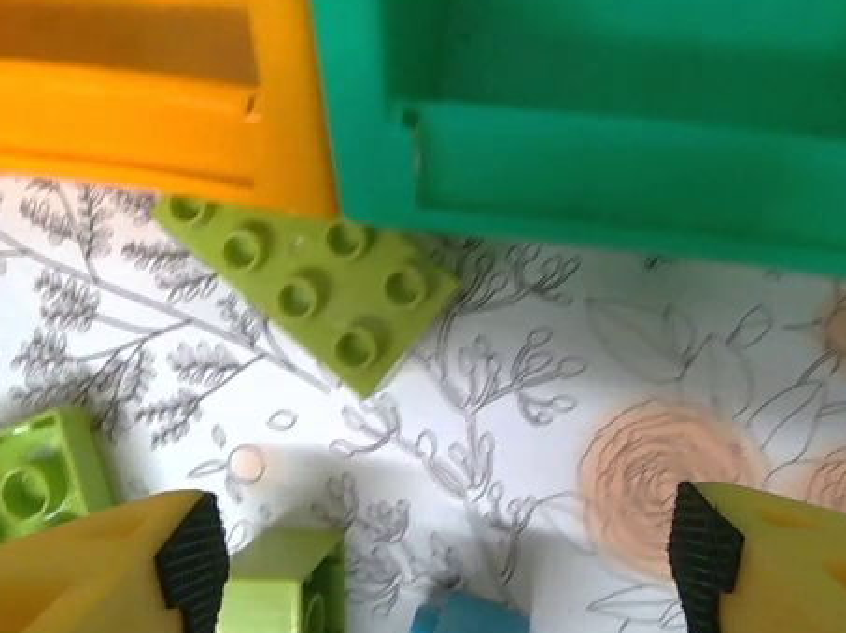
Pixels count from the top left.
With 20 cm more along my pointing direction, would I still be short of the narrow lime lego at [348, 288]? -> no
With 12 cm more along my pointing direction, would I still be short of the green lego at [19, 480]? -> no
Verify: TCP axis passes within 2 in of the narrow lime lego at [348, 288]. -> yes
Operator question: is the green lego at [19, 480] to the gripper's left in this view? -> yes
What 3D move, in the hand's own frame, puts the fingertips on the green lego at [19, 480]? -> left 10.0 cm / down 5.2 cm / forward 6.2 cm
